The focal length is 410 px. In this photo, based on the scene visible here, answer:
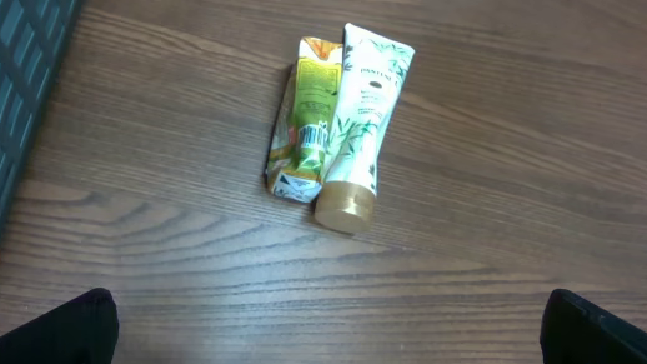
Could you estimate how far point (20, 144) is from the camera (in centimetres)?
26.1

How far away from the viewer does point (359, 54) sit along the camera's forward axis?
389 millimetres

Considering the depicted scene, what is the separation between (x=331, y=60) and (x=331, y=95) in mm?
38

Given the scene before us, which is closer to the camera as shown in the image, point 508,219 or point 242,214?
point 242,214

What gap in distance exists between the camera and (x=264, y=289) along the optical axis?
331 millimetres

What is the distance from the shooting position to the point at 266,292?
33.1cm

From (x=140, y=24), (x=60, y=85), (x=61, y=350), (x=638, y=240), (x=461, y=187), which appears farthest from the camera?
(x=638, y=240)

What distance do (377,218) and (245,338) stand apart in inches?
5.98

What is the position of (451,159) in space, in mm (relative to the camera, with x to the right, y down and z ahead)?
(131, -23, 413)

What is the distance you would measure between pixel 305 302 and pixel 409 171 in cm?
15.8

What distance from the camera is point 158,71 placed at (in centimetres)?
35.5

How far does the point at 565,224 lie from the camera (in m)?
0.431

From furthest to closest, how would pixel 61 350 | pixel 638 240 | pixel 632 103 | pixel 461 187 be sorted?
pixel 632 103 → pixel 638 240 → pixel 461 187 → pixel 61 350

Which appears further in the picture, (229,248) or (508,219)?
(508,219)

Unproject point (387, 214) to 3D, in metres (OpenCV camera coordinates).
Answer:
(0.060, 0.030, 0.378)

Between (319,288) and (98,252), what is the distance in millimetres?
174

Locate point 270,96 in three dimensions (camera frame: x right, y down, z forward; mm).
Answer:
(-50, -80, 378)

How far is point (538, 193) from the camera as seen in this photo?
433 millimetres

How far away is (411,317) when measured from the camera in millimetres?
359

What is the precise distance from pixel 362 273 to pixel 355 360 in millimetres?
70

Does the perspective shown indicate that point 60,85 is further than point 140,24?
No

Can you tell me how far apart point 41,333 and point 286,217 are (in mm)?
279

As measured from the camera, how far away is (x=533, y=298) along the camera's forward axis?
0.397 metres
